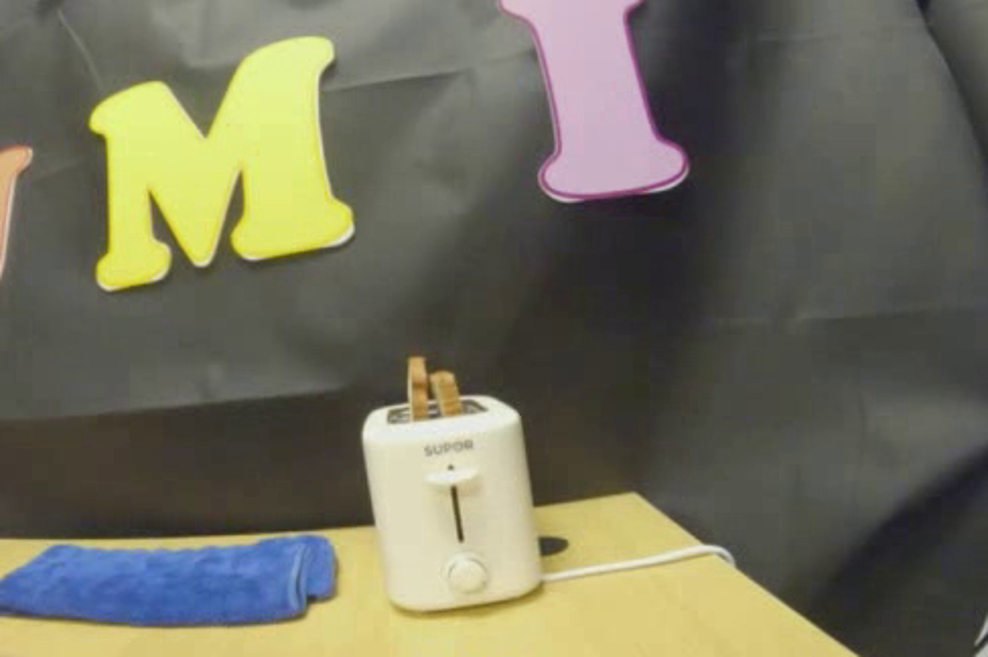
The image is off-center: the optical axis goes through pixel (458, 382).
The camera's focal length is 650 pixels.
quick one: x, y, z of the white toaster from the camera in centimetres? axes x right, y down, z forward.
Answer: (-1.7, 6.6, 47.0)
